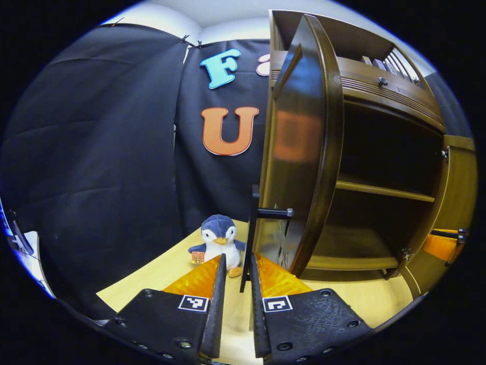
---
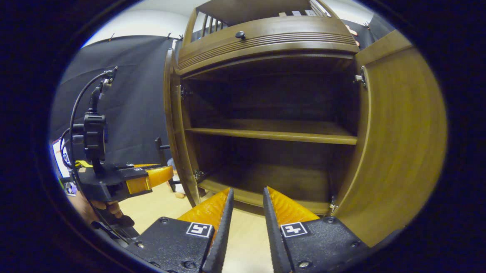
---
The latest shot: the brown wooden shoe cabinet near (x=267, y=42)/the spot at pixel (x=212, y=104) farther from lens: spot at pixel (x=212, y=104)
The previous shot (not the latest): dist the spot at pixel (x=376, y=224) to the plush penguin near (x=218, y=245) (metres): 0.717
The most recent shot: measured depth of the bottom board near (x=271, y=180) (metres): 0.589
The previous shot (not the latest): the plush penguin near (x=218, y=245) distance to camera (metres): 0.429
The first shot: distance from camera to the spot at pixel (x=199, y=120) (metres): 0.810
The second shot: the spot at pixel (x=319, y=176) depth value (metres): 0.567
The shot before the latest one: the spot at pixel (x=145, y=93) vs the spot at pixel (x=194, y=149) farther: spot at pixel (x=194, y=149)
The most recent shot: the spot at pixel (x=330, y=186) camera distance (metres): 0.431
